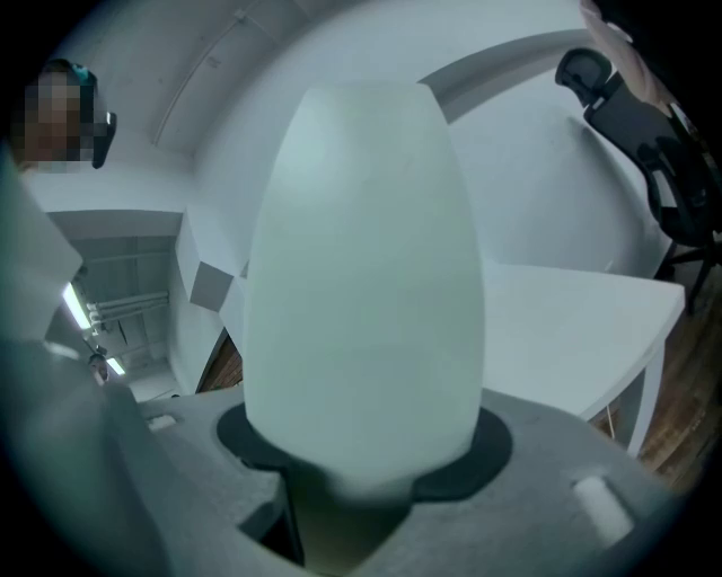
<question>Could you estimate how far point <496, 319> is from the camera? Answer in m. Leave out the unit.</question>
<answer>0.394</answer>
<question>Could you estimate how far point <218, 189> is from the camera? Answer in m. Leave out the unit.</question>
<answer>0.863</answer>
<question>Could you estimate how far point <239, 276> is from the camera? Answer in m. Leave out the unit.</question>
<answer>0.866</answer>
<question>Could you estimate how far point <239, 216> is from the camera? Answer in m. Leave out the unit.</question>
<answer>0.806</answer>
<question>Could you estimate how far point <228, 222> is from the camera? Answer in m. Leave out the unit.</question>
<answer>0.851</answer>
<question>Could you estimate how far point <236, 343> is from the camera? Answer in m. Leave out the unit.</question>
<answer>0.964</answer>
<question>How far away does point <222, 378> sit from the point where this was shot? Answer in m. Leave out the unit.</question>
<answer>1.625</answer>
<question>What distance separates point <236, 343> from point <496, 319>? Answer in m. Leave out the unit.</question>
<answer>1.360</answer>
